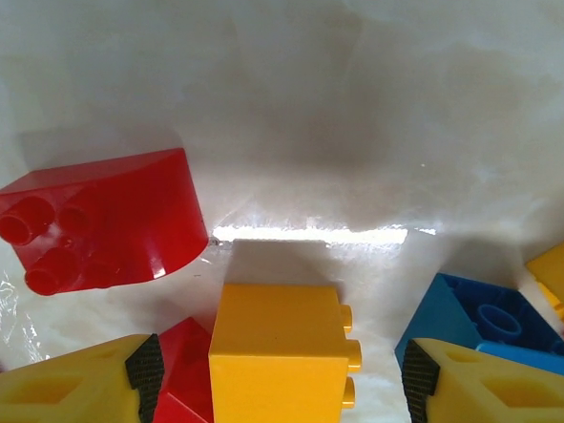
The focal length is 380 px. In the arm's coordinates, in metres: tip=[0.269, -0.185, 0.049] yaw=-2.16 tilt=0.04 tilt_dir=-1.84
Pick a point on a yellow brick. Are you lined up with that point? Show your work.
Yellow brick: pixel (279, 352)
Going straight down, the gripper lands at: (279, 281)
Gap right in the image ≈ -0.001 m
Gap up in the image ≈ -0.006 m
Image right, in the arm's axes = (cos(yaw), sin(yaw)) = (cos(-2.16), sin(-2.16)) = (-0.556, -0.831)
Image up, in the arm's axes = (-sin(yaw), cos(yaw)) = (0.831, -0.556)
Move = gap right × image right + gap up × image up = -0.001 × (-0.556, -0.831) + (-0.006) × (0.831, -0.556) = (-0.004, 0.004) m
Goal = tip + move = (0.269, -0.185) + (-0.004, 0.004) = (0.265, -0.181) m
Distance to move = √((-0.004)² + 0.004²) = 0.006 m
Lined up (within 0.02 m)? 0.006 < 0.02, so yes
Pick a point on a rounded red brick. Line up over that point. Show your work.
Rounded red brick: pixel (96, 220)
Going straight down, the gripper lands at: (279, 281)
Gap right in the image ≈ -0.047 m
Gap up in the image ≈ 0.030 m
Image right, in the arm's axes = (cos(yaw), sin(yaw)) = (cos(-2.16), sin(-2.16)) = (-0.556, -0.831)
Image up, in the arm's axes = (-sin(yaw), cos(yaw)) = (0.831, -0.556)
Move = gap right × image right + gap up × image up = -0.047 × (-0.556, -0.831) + 0.030 × (0.831, -0.556) = (0.051, 0.022) m
Goal = tip + move = (0.269, -0.185) + (0.051, 0.022) = (0.320, -0.163) m
Distance to move = √(0.051² + 0.022²) = 0.056 m
Already lined up (within 0.02 m)? 0.056 ≥ 0.02, so no
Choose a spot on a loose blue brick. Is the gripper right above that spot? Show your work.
Loose blue brick: pixel (482, 320)
Going straight down, the gripper lands at: (279, 281)
Gap right in the image ≈ 0.058 m
Gap up in the image ≈ 0.000 m
Image right, in the arm's axes = (cos(yaw), sin(yaw)) = (cos(-2.16), sin(-2.16)) = (-0.556, -0.831)
Image up, in the arm's axes = (-sin(yaw), cos(yaw)) = (0.831, -0.556)
Move = gap right × image right + gap up × image up = 0.058 × (-0.556, -0.831) + 0.000 × (0.831, -0.556) = (-0.032, -0.048) m
Goal = tip + move = (0.269, -0.185) + (-0.032, -0.048) = (0.237, -0.233) m
Distance to move = √((-0.032)² + (-0.048)²) = 0.058 m
Lined up (within 0.02 m)? 0.058 ≥ 0.02, so no
